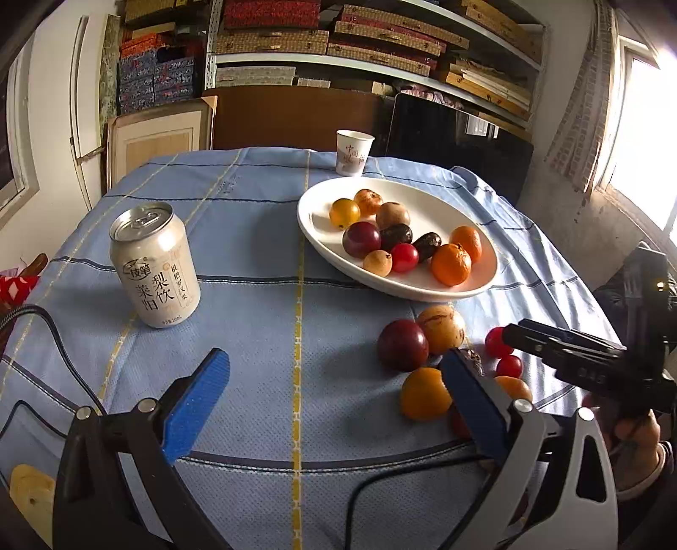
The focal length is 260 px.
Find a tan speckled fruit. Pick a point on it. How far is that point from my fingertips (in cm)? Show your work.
Where the fingertips would meet: at (334, 346), depth ≈ 13.1 cm
Tan speckled fruit: at (377, 262), depth ≈ 23.9 cm
Ahead = object depth − fingertip depth = 23.9 − 13.1 = 10.8 cm
Right of the fingertips ≈ 3.9 cm
Down from the fingertips ≈ -5.0 cm
Distance = √(ahead² + right² + down²) = √(10.8² + 3.9² + (-5.0)²) = 12.5 cm
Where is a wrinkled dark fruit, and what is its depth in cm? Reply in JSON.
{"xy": [426, 243], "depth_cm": 26.1}
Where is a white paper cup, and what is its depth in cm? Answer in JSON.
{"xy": [353, 146], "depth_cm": 43.2}
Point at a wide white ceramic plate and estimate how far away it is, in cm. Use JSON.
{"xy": [431, 214], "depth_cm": 38.0}
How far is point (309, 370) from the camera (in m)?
0.183
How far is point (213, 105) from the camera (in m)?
0.918
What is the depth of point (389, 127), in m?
1.131
